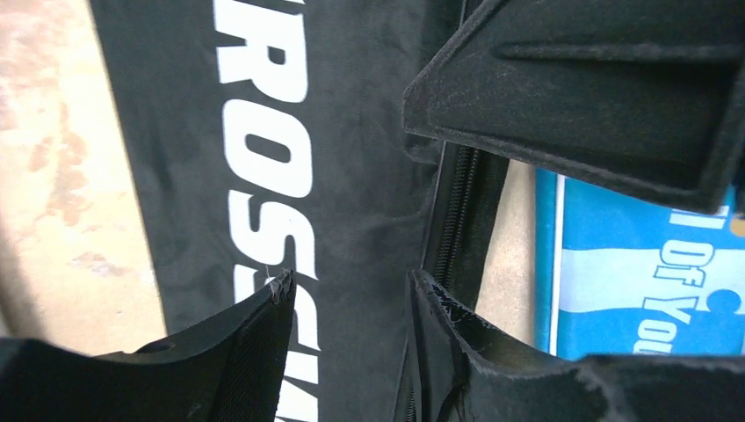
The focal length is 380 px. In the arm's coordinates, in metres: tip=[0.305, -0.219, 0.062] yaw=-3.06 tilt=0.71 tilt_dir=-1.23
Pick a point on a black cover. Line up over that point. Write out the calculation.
Black cover: at (314, 206)
Where the gripper would land: (379, 253)
Offset right in the image ≈ -0.034 m
Offset up in the image ≈ 0.023 m
Image right, in the arm's axes = (cos(yaw), sin(yaw)) = (cos(-3.06), sin(-3.06)) = (-0.997, -0.082)
Image up, in the arm's axes = (-sin(yaw), cos(yaw)) = (0.082, -0.997)
Move = offset right × image right + offset up × image up = -0.034 × (-0.997, -0.082) + 0.023 × (0.082, -0.997) = (0.036, -0.020) m
Goal = tip + move = (0.305, -0.219) + (0.036, -0.020) = (0.341, -0.239) m
Length of the move = √(0.036² + (-0.020)²) = 0.041 m
Lined up already (within 0.02 m)? 0.041 ≥ 0.02, so no
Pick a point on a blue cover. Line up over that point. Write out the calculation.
Blue cover: at (642, 294)
Where the gripper would land: (379, 253)
Offset right in the image ≈ 0.117 m
Offset up in the image ≈ -0.011 m
Image right, in the arm's axes = (cos(yaw), sin(yaw)) = (cos(-3.06), sin(-3.06)) = (-0.997, -0.082)
Image up, in the arm's axes = (-sin(yaw), cos(yaw)) = (0.082, -0.997)
Move = offset right × image right + offset up × image up = 0.117 × (-0.997, -0.082) + (-0.011) × (0.082, -0.997) = (-0.118, 0.001) m
Goal = tip + move = (0.305, -0.219) + (-0.118, 0.001) = (0.187, -0.218) m
Length of the move = √((-0.118)² + 0.001²) = 0.118 m
Lined up already (within 0.02 m)? 0.118 ≥ 0.02, so no
